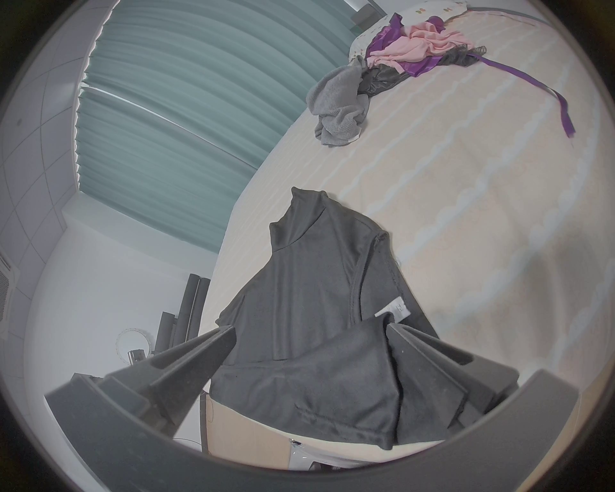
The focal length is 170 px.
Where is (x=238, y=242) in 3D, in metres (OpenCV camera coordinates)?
(-0.323, -0.016, 0.742)

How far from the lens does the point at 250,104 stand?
111.8 centimetres

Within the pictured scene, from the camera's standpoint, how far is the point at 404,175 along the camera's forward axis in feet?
0.618

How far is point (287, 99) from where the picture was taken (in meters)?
1.127

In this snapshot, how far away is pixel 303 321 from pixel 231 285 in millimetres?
458

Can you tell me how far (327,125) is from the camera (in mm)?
308

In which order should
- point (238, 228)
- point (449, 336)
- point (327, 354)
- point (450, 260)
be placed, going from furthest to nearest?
point (238, 228) > point (327, 354) > point (450, 260) > point (449, 336)

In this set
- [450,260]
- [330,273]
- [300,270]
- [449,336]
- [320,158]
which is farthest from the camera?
[320,158]

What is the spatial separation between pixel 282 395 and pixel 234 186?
195.3 cm

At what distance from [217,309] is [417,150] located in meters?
0.814

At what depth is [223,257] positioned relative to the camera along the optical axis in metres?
0.915

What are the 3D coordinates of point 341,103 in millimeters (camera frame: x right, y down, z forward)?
(73, -304, 284)

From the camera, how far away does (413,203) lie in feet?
0.548

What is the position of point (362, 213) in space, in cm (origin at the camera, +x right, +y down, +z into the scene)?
(7.7, -4.6, 22.4)

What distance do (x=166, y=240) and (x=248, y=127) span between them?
6.185 feet

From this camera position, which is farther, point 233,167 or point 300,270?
point 233,167

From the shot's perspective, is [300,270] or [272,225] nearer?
[300,270]

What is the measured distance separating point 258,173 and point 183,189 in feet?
3.971

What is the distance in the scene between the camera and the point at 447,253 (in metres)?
0.123

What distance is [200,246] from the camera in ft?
7.955

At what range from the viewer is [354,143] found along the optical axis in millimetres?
304

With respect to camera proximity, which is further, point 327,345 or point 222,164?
point 222,164

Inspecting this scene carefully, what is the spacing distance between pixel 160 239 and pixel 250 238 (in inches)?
88.72
